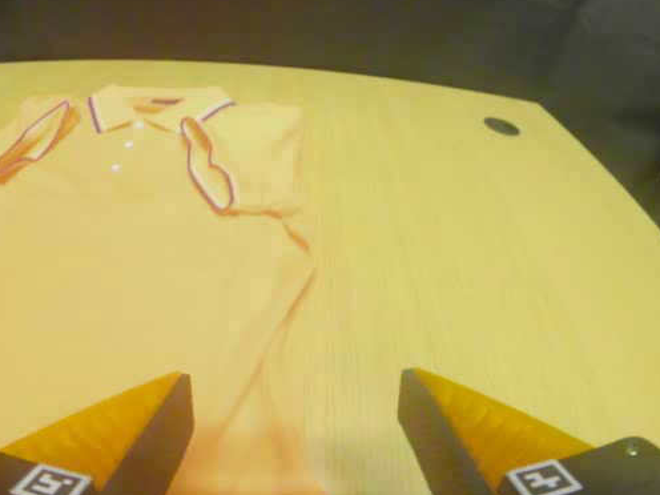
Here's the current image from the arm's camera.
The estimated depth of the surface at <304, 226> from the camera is 0.326 m.
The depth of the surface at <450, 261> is 0.328 m.
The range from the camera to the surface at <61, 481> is 0.065 m.
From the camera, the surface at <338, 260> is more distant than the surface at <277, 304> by 0.045 m.
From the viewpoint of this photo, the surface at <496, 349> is 0.270 m away.
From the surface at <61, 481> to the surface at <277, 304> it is 0.205 m.
